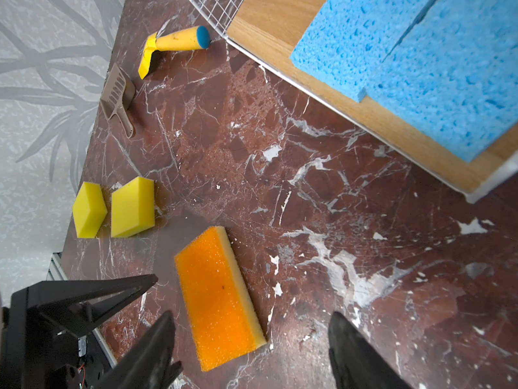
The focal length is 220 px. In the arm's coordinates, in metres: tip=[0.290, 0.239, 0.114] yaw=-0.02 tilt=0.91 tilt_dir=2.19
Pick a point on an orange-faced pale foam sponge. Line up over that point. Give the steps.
Orange-faced pale foam sponge: pixel (227, 333)
Going straight down, the gripper lands at: (325, 286)
Offset right in the picture ≈ -0.087 m
Offset up in the picture ≈ -0.044 m
Picture right, in the arm's axes = (cos(yaw), sin(yaw)) = (cos(-0.02), sin(-0.02)) = (1.000, -0.020)
Picture up, in the arm's axes = (-sin(yaw), cos(yaw)) = (0.020, 1.000)
Move = offset right · picture right + offset up · picture up = -0.087 · (1.000, -0.020) + (-0.044) · (0.020, 1.000) = (-0.088, -0.042) m
New position = tip + move = (0.290, 0.239) + (-0.088, -0.042) = (0.202, 0.197) m
Distance to move = √((-0.088)² + (-0.042)²) = 0.098 m
Lined up before the move (within 0.02 m)? 0.098 ≥ 0.02, so no
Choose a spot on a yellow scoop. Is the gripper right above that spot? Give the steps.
Yellow scoop: pixel (193, 38)
Going straight down, the gripper lands at: (325, 286)
Offset right in the picture ≈ -0.147 m
Offset up in the picture ≈ 0.292 m
Picture right, in the arm's axes = (cos(yaw), sin(yaw)) = (cos(-0.02), sin(-0.02)) = (1.000, -0.020)
Picture up, in the arm's axes = (-sin(yaw), cos(yaw)) = (0.020, 1.000)
Move = offset right · picture right + offset up · picture up = -0.147 · (1.000, -0.020) + 0.292 · (0.020, 1.000) = (-0.141, 0.295) m
New position = tip + move = (0.290, 0.239) + (-0.141, 0.295) = (0.149, 0.534) m
Distance to move = √((-0.141)² + 0.295²) = 0.327 m
Lined up (within 0.02 m)? 0.327 ≥ 0.02, so no
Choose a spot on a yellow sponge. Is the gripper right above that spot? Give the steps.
Yellow sponge: pixel (89, 206)
Going straight down, the gripper lands at: (325, 286)
Offset right in the picture ≈ -0.431 m
Offset up in the picture ≈ 0.104 m
Picture right, in the arm's axes = (cos(yaw), sin(yaw)) = (cos(-0.02), sin(-0.02)) = (1.000, -0.020)
Picture up, in the arm's axes = (-sin(yaw), cos(yaw)) = (0.020, 1.000)
Move = offset right · picture right + offset up · picture up = -0.431 · (1.000, -0.020) + 0.104 · (0.020, 1.000) = (-0.429, 0.113) m
New position = tip + move = (0.290, 0.239) + (-0.429, 0.113) = (-0.139, 0.352) m
Distance to move = √((-0.429)² + 0.113²) = 0.444 m
Lined up (within 0.02 m)? 0.444 ≥ 0.02, so no
